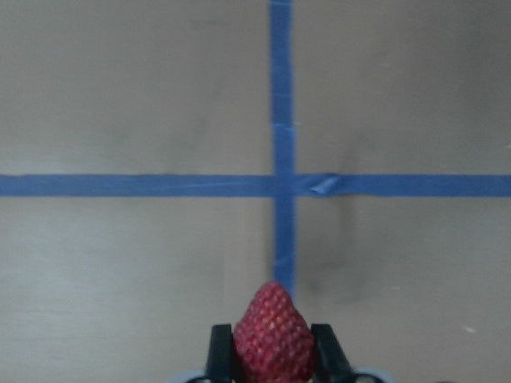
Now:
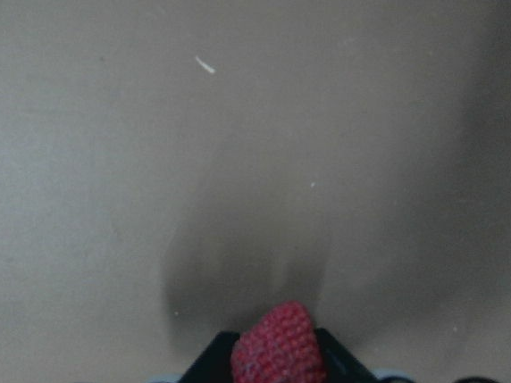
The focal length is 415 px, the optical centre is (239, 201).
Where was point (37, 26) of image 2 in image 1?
[369, 316]
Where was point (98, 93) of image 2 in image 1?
[401, 348]
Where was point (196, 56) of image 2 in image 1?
[458, 322]
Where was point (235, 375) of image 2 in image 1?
moved
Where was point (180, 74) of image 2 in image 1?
[449, 333]
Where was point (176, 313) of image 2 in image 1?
out of view
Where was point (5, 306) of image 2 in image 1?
out of view
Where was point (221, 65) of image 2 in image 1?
[473, 325]
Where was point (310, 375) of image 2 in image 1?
moved
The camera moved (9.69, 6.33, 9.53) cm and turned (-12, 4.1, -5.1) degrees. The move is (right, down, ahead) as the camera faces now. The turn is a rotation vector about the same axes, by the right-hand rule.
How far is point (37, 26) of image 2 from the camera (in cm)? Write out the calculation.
Same point in image 1: (369, 316)
Lens distortion: small
Corrected for the turn = (369, 316) rotated by (12, -4.1, 5.1) degrees = (327, 234)
Parallax in x = 327 - 37 = 290 px
Pixels from centre = 327 - 239 = 88 px
Depth = (focal length * move right - pixels from centre * move ahead) / parallax = (415 * 9.69 - 88 * 9.53) / 290 = (4021.35 - 838.64) / 290 = 3182.71 / 290 = 11.0 cm
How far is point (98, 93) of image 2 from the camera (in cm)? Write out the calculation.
Same point in image 1: (401, 348)
Lens distortion: small
Corrected for the turn = (401, 348) rotated by (12, -4.1, 5.1) degrees = (351, 265)
Parallax in x = 351 - 98 = 253 px
Pixels from centre = 351 - 239 = 112 px
Depth = (focal length * move right - pixels from centre * move ahead) / parallax = (415 * 9.69 - 112 * 9.53) / 253 = (4021.35 - 1067.36) / 253 = 2953.99 / 253 = 11.7 cm
